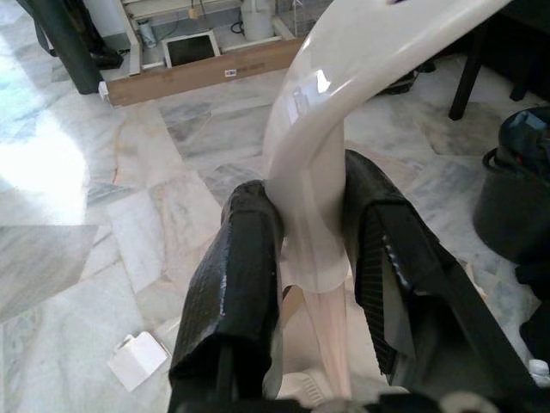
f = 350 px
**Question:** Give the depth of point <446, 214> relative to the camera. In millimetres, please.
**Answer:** 992 millimetres

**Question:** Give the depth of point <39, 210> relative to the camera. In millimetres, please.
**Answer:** 1176 millimetres

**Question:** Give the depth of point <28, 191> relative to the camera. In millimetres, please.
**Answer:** 1247 millimetres

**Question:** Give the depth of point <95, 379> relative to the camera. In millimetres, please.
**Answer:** 788 millimetres

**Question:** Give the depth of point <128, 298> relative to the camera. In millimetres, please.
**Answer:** 915 millimetres

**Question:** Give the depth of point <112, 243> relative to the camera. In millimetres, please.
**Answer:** 1044 millimetres

